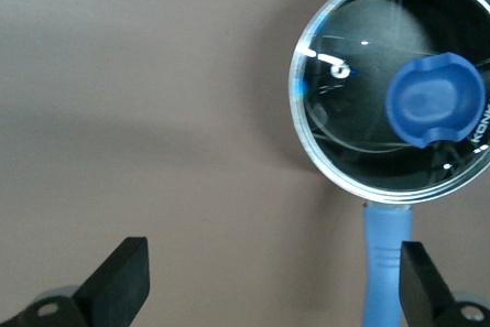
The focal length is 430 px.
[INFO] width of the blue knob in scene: 2.4in.
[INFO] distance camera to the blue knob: 10.3in.
